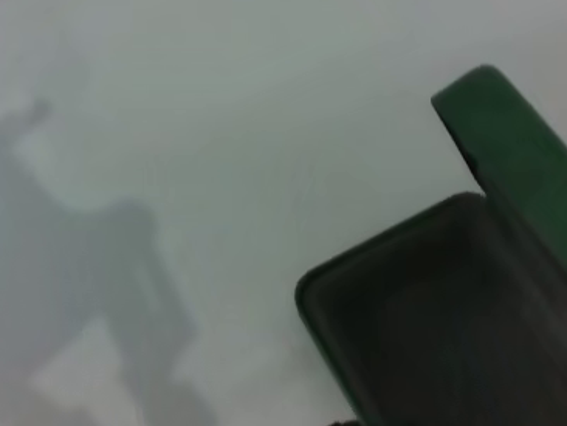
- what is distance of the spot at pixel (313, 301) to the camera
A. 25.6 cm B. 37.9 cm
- A
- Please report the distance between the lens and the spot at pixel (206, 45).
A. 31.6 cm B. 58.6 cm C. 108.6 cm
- A
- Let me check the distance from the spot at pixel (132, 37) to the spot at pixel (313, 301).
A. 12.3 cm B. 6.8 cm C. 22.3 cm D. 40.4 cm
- A
